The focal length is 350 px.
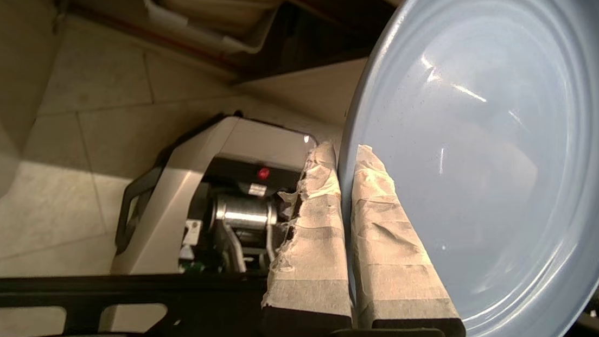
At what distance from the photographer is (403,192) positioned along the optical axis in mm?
153

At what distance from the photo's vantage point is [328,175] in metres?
0.114

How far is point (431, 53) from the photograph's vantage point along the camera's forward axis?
0.476ft

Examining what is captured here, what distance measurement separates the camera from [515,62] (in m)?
0.162

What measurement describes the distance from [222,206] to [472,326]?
764mm

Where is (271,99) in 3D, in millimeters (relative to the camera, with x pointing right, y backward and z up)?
(-80, -1020, 197)

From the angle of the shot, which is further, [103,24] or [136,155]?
[136,155]

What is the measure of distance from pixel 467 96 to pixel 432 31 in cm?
3.6

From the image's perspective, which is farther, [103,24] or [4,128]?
[103,24]

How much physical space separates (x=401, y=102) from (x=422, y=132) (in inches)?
0.70

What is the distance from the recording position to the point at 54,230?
909 mm

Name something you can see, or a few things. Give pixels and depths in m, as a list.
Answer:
- dish (507, 156): 0.172 m

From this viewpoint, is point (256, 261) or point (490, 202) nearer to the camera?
point (490, 202)

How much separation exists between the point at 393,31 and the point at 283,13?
2.663ft

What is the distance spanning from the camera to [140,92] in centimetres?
95.2

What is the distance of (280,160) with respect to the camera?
2.908 feet

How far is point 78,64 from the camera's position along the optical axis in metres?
0.885

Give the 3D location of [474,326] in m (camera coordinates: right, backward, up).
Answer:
(0.088, -0.170, -0.079)
